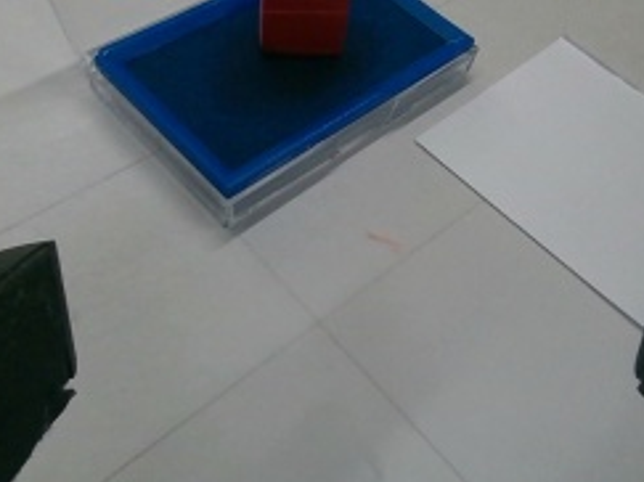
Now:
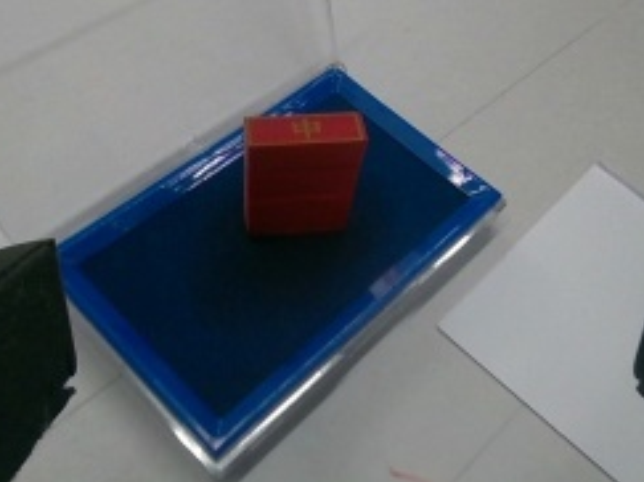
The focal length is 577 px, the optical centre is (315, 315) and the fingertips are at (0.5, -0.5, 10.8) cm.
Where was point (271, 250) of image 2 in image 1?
[279, 65]
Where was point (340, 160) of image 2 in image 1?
out of view
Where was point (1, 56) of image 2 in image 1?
out of view
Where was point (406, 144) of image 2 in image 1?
out of view
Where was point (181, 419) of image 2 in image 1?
[201, 171]
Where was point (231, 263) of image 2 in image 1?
[247, 71]
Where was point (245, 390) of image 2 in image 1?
[253, 154]
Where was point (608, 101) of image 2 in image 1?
out of view
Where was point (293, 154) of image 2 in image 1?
out of view
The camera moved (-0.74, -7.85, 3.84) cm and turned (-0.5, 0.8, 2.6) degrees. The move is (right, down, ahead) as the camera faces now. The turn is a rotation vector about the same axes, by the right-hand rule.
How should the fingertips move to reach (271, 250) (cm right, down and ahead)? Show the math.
Same point in image 1: (279, 65)
Lens distortion: small
Corrected for the turn = (279, 65) rotated by (0.5, -0.8, -2.6) degrees = (259, 61)
Disparity in y = 61 - 250 = -189 px
Pixels from centre = 61 - 315 = -254 px
Depth = (focal length * move down - pixels from centre * move ahead) / disparity = (577 * (-7.85) - (-254) * 3.84) / (-189) = (-4529.45 - (-975.36)) / (-189) = -3554.09 / (-189) = 18.8 cm
Right of the camera = (x - centre x) * depth / focal length = (271 - 315) * 18.8 / 577 = -1.4 cm
Down from the camera = (y - centre y) * depth / focal length = (250 - 315) * 18.8 / 577 = -2.1 cm
From the fingertips = (right, down, depth) - fingertips = (-1.4, -2.1, 18.8) - (0.5, -0.5, 10.8) = (-1.9, -1.6, 8.0) cm
Between the fingers? no
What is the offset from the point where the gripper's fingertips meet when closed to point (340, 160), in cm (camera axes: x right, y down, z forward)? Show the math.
Same point in image 1: out of view, so can't triangulate
Estimated depth ~ 15.8 cm
Right of the camera = (x - centre x) * depth / focal length = (340 - 315) * 15.8 / 577 = 0.7 cm
Down from the camera = (y - centre y) * depth / focal length = (160 - 315) * 15.8 / 577 = -4.2 cm
From the fingertips = (right, down, depth) - fingertips = (0.7, -4.2, 15.8) - (0.5, -0.5, 10.8) = (0.2, -3.7, 5.0) cm
Between the fingers? no
